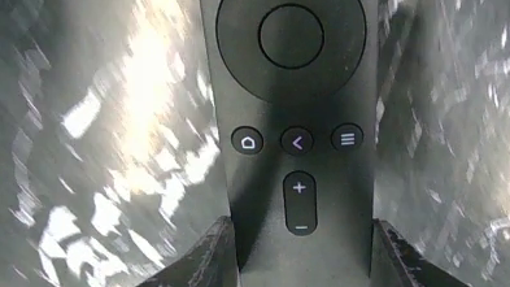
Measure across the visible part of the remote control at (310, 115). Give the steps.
Actual size ≈ 3.7 cm
Edges: (217, 115), (374, 115)
Size in pixels = 374 - 217 = 157 px
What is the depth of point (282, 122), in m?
0.123
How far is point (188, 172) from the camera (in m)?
0.186
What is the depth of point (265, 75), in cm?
11.6
